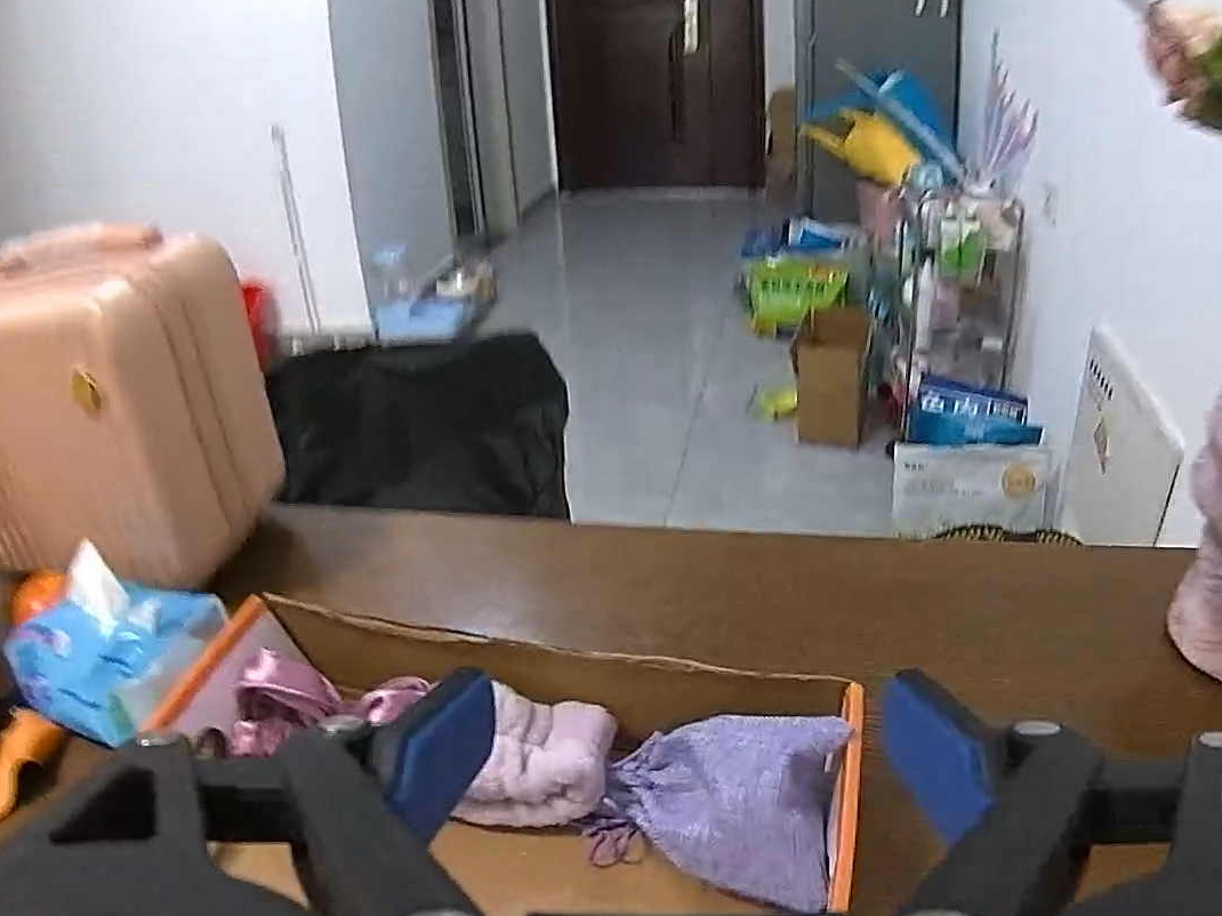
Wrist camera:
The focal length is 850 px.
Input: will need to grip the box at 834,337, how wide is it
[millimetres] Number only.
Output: 178
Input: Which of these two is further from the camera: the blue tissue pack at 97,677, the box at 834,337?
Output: box
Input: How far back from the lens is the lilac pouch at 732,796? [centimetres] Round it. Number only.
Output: 34
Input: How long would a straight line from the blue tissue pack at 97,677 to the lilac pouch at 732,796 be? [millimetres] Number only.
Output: 368
